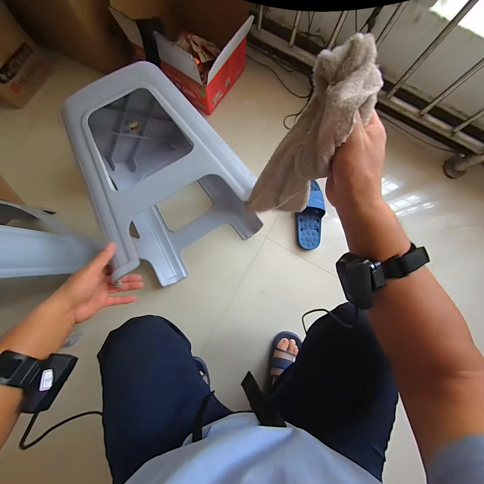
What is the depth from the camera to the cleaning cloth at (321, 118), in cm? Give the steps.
Opposite edges: (369, 33), (283, 210)
True size across the view ≈ 29.4 cm
Size in the image = sqrt((369 - 283)^2 + (210 - 33)^2) = 197 px
Focal length ≈ 220 px
Distance from the camera = focal length * true size / size in the image = 220 * 29.4 / 197 = 32.8 cm
